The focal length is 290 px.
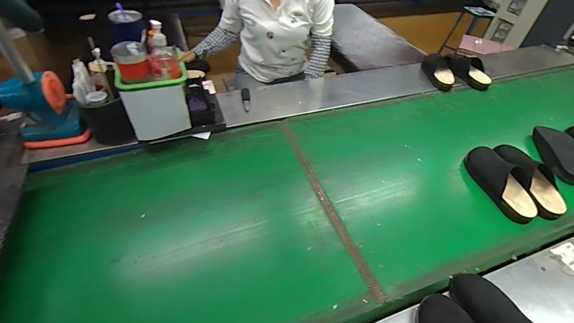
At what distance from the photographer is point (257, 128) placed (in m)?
1.11

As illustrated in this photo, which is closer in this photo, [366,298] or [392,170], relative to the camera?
[366,298]

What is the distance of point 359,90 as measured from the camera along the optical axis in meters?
1.40

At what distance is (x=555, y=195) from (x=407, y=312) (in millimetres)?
650

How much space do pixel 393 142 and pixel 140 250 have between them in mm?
916

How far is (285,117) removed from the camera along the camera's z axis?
3.841 feet

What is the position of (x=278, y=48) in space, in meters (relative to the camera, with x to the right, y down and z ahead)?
(-0.040, -0.516, 1.334)

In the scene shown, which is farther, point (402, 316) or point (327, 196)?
point (327, 196)

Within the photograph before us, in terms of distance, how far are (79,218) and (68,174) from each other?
0.19 m

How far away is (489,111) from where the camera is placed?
1.31 m

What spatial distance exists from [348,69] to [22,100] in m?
1.36

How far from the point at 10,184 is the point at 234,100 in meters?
0.81

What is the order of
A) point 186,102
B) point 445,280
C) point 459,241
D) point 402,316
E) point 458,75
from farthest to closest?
point 458,75 → point 186,102 → point 459,241 → point 445,280 → point 402,316

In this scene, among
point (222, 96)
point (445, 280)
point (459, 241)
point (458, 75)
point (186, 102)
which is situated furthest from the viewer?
point (458, 75)

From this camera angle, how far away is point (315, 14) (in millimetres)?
1274

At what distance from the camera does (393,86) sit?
4.689 ft

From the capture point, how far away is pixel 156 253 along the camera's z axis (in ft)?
2.72

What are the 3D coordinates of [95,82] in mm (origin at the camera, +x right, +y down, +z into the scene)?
(-695, -289, 1068)

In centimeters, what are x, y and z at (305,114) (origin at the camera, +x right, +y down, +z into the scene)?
(7.7, -19.8, 122.0)

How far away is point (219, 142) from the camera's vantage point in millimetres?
1067

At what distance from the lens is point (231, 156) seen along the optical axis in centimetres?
102.2

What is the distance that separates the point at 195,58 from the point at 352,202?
0.97 m
